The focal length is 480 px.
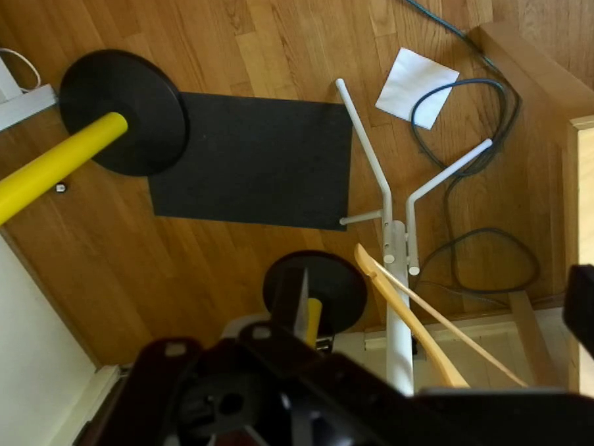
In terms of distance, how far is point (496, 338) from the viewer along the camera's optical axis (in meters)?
1.442

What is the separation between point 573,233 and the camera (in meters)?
0.572

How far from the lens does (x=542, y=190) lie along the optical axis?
128.4 centimetres

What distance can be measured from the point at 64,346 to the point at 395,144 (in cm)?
135.9

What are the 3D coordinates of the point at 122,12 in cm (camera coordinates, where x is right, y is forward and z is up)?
(-43.0, 125.5, 52.2)

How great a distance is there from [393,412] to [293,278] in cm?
6.9

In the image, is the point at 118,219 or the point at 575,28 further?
the point at 118,219

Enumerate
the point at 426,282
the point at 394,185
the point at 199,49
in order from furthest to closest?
the point at 426,282 > the point at 394,185 > the point at 199,49

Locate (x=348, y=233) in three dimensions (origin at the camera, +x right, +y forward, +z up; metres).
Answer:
(0.157, 1.453, -0.032)

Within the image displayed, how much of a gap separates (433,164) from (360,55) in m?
0.356

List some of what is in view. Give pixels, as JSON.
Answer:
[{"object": "clothing hanger", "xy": [408, 315]}]

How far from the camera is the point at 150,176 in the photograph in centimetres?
148.2

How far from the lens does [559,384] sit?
1.127 metres

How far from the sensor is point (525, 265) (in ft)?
4.630

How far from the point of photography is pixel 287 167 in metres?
1.381

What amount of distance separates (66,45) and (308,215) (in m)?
0.776

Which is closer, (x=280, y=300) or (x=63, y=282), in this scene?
(x=280, y=300)

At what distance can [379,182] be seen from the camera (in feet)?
3.529
